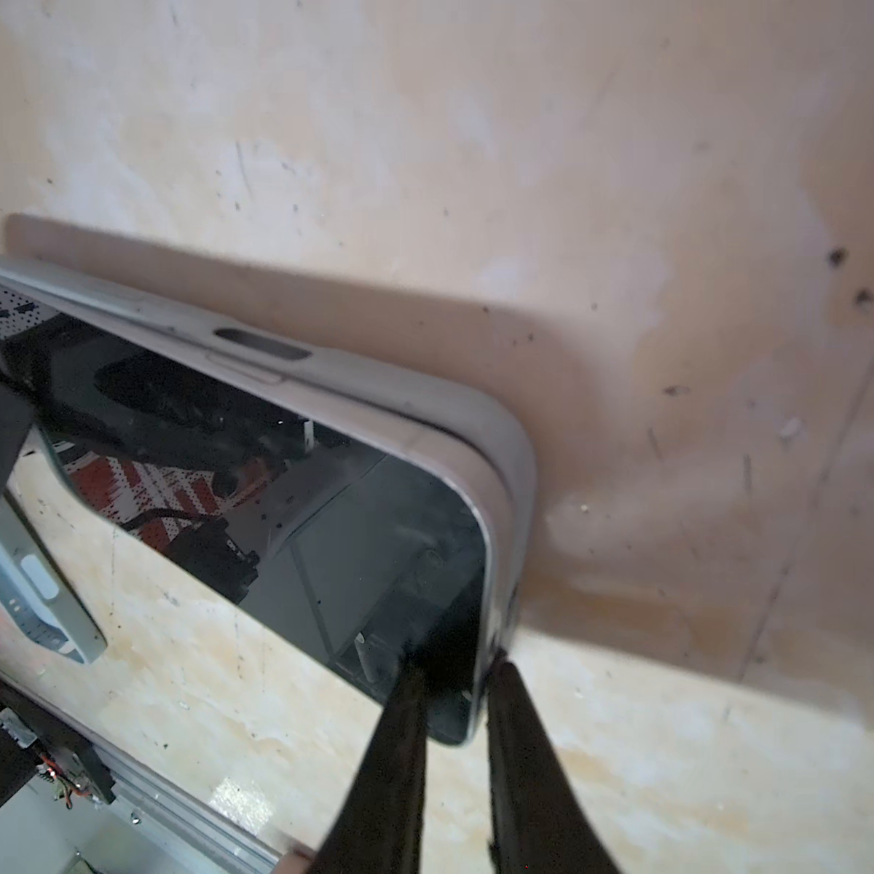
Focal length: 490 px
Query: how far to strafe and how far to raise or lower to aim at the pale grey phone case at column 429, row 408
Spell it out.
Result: Zero centimetres left, five centimetres up
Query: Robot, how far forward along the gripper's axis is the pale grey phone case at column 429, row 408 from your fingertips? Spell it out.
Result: One centimetre
